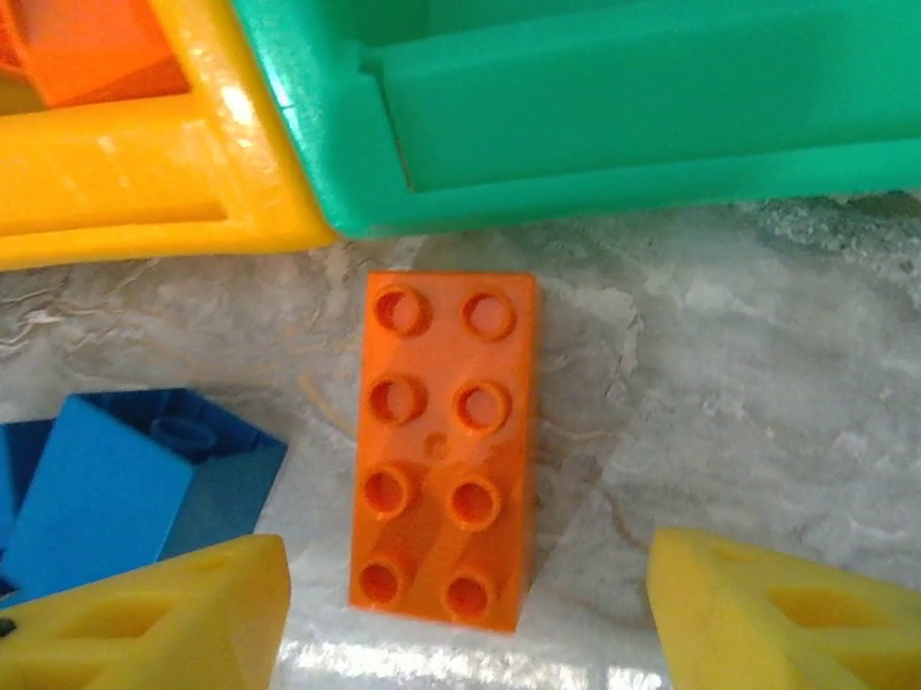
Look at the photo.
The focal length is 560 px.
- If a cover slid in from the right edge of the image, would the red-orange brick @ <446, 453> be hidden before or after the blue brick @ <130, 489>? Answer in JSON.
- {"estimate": "before"}
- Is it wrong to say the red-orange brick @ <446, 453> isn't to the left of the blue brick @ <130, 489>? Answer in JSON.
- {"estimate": "no"}
